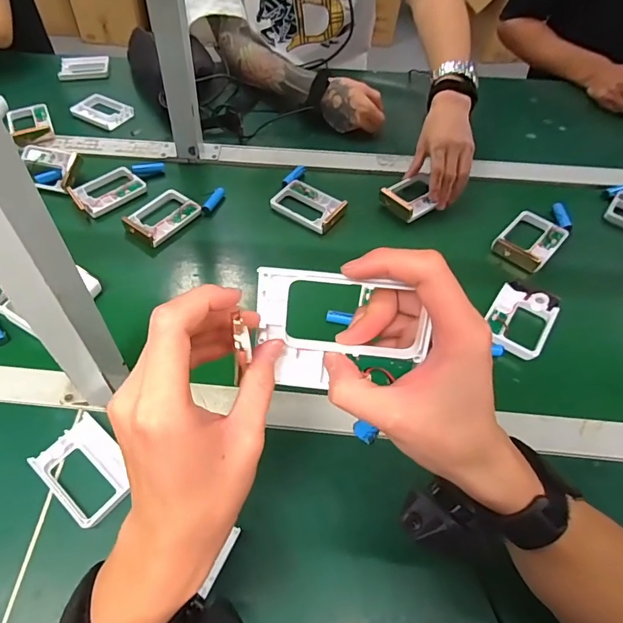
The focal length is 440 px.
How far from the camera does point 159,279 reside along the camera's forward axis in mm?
572

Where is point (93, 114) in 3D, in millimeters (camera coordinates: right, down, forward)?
(-395, -353, 752)

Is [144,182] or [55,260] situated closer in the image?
[55,260]

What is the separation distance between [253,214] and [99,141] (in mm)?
326

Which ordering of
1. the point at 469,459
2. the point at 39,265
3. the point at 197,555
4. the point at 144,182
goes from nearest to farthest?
the point at 197,555 < the point at 469,459 < the point at 39,265 < the point at 144,182

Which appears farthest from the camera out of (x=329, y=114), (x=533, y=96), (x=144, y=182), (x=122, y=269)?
(x=533, y=96)

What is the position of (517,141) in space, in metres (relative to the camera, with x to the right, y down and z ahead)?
(0.369, -0.310, 0.856)

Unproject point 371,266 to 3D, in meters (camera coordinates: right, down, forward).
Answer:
(0.027, -0.022, 0.217)

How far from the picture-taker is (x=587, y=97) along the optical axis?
925 mm

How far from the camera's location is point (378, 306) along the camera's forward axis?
245 mm

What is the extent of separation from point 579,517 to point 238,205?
549 millimetres

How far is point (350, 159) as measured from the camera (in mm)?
742

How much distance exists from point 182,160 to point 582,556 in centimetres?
70.5

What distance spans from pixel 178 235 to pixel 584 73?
2.875 feet

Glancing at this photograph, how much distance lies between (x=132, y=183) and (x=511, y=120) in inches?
28.53

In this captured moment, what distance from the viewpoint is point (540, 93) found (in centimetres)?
93.6

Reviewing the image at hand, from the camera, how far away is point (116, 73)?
0.88m

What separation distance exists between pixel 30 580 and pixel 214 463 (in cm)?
29.4

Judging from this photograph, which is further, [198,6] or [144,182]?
[198,6]

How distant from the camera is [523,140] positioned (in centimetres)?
85.1

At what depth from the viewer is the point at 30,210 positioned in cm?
25.3

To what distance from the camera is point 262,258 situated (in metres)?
0.61

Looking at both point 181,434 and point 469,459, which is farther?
point 469,459
